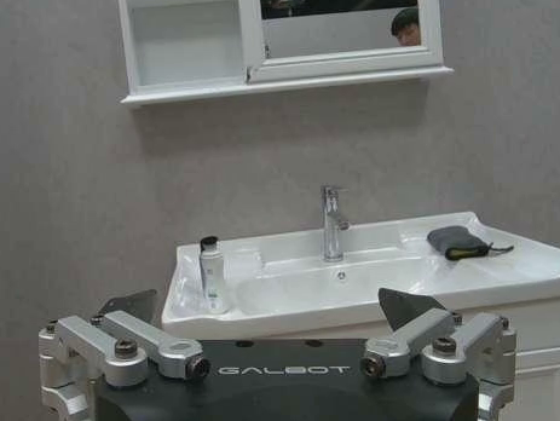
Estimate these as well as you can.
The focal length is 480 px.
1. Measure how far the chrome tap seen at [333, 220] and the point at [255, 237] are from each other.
around 19.9 centimeters
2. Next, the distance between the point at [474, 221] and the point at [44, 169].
around 107.7 centimeters
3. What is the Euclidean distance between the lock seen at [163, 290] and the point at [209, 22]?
The camera can't see the lock from here.
